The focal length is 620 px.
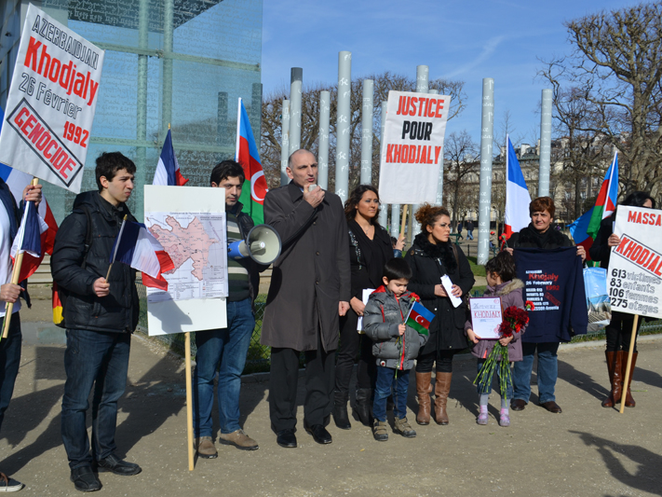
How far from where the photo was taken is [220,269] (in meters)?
4.38

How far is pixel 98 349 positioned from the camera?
3981mm

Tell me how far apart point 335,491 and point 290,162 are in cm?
247

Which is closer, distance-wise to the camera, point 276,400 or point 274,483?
point 274,483

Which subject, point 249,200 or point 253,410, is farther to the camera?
point 249,200

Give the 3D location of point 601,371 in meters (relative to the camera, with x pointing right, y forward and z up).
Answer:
(3.33, 7.65, -1.52)

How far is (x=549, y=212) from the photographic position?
241 inches

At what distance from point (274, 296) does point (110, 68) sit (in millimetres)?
8423

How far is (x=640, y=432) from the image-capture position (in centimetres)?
534

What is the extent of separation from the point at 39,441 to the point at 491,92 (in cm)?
1938

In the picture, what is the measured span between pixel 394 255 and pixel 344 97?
12507 mm

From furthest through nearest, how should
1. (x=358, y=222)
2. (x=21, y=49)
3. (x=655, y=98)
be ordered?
(x=655, y=98), (x=358, y=222), (x=21, y=49)

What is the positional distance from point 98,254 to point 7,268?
53 centimetres

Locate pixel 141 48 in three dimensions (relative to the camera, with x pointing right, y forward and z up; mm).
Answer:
(-3544, 11673, 3736)

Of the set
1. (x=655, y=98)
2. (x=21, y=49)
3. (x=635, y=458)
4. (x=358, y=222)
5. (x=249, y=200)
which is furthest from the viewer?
(x=655, y=98)

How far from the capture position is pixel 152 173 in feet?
39.3

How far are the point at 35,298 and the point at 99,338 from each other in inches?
381

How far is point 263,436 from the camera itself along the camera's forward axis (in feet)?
16.5

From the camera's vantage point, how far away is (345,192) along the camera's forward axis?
1845 centimetres

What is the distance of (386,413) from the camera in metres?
5.62

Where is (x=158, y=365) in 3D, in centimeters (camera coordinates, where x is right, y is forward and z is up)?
(-205, 740, -138)

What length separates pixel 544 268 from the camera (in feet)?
20.1

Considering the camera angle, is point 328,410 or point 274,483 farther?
point 328,410
